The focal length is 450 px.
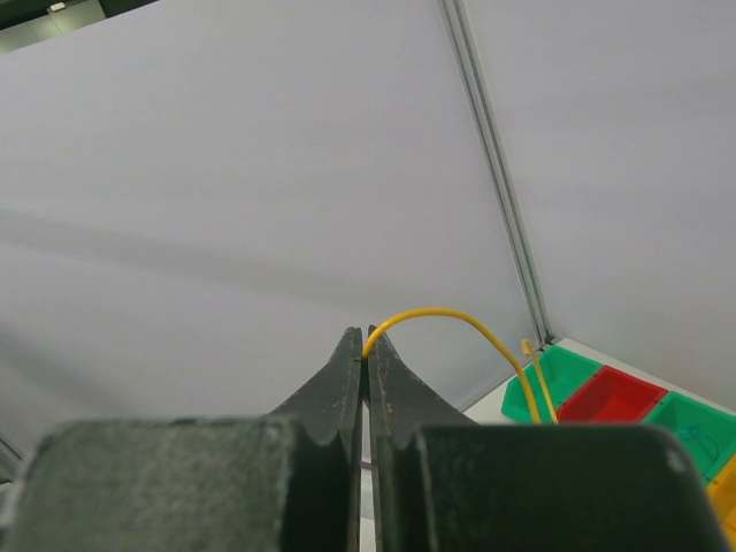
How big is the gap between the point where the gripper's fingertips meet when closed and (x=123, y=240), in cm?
67.7

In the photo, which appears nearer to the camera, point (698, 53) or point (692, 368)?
point (698, 53)

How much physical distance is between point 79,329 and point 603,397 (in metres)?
0.935

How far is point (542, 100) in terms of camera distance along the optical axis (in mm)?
792

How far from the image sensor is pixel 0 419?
0.690 metres

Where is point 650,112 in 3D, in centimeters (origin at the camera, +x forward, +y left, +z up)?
(63.7, -40.3, 24.4)

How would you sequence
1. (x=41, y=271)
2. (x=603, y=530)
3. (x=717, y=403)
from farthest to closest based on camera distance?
1. (x=717, y=403)
2. (x=41, y=271)
3. (x=603, y=530)

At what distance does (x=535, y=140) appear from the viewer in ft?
2.800

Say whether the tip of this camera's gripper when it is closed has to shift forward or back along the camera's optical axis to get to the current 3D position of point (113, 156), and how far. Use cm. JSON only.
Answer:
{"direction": "forward", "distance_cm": 51.6}

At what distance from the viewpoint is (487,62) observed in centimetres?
86.1

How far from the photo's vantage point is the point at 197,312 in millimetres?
777

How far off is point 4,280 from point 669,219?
100.6cm

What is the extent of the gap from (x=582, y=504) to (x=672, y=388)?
101.2 cm

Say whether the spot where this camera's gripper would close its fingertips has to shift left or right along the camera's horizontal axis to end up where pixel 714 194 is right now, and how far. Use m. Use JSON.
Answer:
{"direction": "right", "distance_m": 0.479}

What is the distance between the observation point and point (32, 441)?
0.716m

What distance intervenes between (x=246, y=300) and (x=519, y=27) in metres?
0.670

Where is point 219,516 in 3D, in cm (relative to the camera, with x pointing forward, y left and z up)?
(2.9, 1.0, -1.5)

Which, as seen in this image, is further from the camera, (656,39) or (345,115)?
(345,115)

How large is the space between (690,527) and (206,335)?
82.9cm

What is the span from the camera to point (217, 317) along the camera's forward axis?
79.4 cm

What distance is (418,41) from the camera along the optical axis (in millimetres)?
824

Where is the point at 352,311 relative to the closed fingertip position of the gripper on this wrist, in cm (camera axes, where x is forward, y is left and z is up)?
(75.9, 3.3, -4.1)

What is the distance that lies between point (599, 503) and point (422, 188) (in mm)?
904

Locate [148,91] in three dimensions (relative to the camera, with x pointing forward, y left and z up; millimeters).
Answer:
(664, 329, 285)

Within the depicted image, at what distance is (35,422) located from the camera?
0.712 metres

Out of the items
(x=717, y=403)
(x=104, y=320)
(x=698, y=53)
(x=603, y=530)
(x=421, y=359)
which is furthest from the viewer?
(x=421, y=359)

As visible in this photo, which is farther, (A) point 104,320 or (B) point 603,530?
(A) point 104,320
